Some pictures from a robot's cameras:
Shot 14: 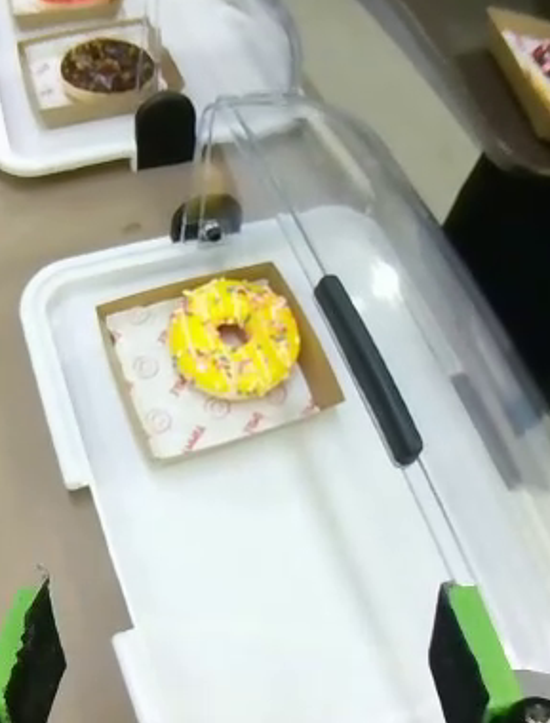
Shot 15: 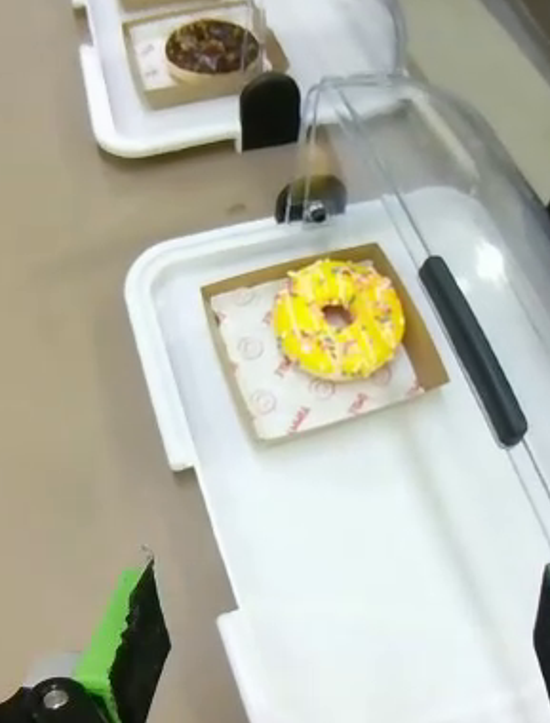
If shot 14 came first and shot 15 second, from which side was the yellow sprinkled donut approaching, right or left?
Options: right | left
left
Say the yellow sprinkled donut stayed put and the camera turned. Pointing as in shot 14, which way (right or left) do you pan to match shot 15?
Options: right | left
left
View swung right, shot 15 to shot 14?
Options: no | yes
yes
